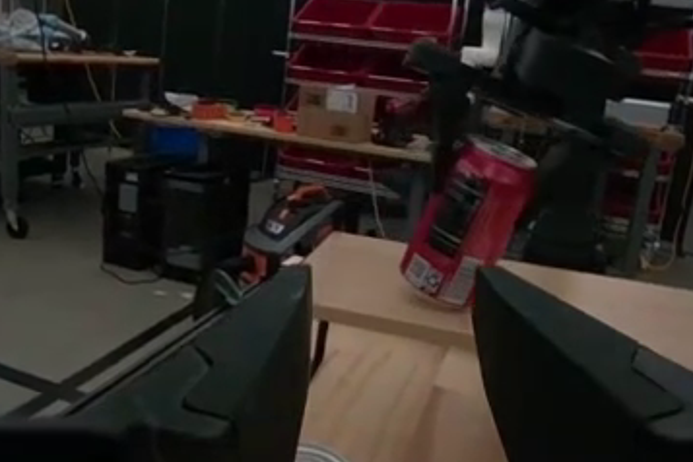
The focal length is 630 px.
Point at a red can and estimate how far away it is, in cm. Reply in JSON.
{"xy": [462, 233], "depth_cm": 45.7}
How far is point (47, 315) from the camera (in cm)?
256.4
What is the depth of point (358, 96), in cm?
289.8
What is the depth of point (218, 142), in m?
3.375
